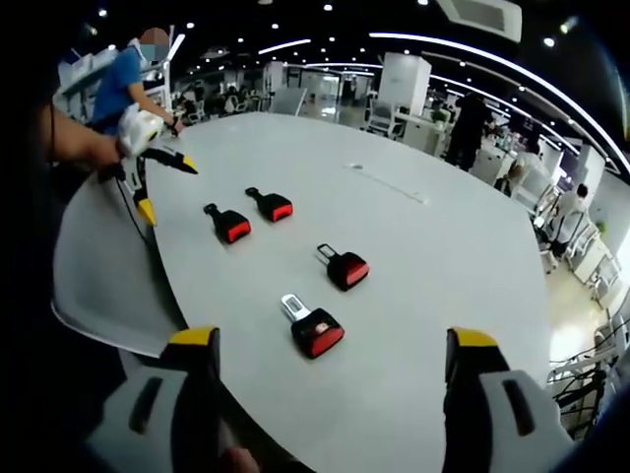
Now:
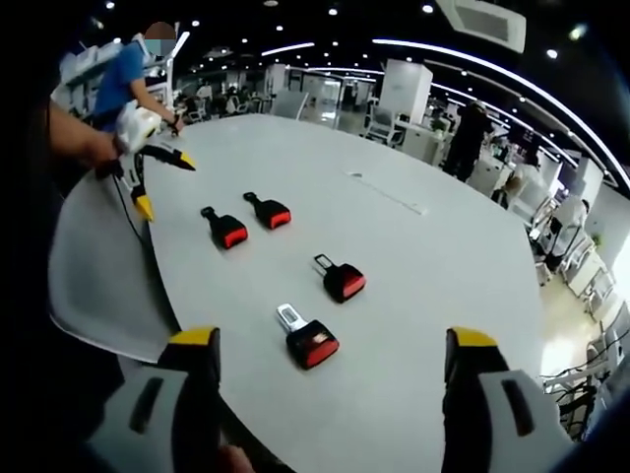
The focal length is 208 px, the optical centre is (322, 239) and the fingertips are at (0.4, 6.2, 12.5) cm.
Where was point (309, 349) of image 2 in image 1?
[313, 338]
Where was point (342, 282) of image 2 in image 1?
[345, 270]
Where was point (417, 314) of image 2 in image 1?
[421, 302]
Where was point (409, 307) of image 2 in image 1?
[412, 295]
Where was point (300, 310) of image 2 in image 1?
[304, 300]
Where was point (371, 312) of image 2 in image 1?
[375, 300]
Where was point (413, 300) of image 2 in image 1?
[417, 287]
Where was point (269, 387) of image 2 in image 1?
[275, 378]
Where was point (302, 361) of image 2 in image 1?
[307, 350]
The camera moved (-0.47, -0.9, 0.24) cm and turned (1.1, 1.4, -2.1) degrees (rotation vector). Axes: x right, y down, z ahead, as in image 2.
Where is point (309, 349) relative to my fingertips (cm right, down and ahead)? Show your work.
In image 1: (313, 338)
Lens distortion: small
Without the rotation = (313, 338) rotated by (-1.1, -1.4, 2.1) degrees = (304, 343)
Disparity in y = 343 − 349 = -6 px, too small to triangulate
Depth ≈ 20.8 cm
Right of the camera ≈ -1.4 cm
Down from the camera ≈ 12.3 cm
Offset = (right, down, depth) − fingertips = (-1.4, 12.3, 20.8) − (0.4, 6.2, 12.5) = (-1.8, 6.1, 8.3) cm
Is that point where the fingertips would close? no
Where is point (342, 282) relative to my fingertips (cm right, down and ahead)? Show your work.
In image 1: (345, 270)
Lens distortion: small
Without the rotation = (345, 270) rotated by (-1.1, -1.4, 2.1) degrees = (339, 275)
Disparity in y = 275 − 282 = -7 px, too small to triangulate
Depth ≈ 28.5 cm
Right of the camera = (x − centre x) × depth / focal length = (342 − 322) × 28.5 / 208 = 2.7 cm
Down from the camera = (y − centre y) × depth / focal length = (282 − 239) × 28.5 / 208 = 5.9 cm
Offset = (right, down, depth) − fingertips = (2.7, 5.9, 28.5) − (0.4, 6.2, 12.5) = (2.3, -0.3, 16.0) cm
Is that point where the fingertips would close? no
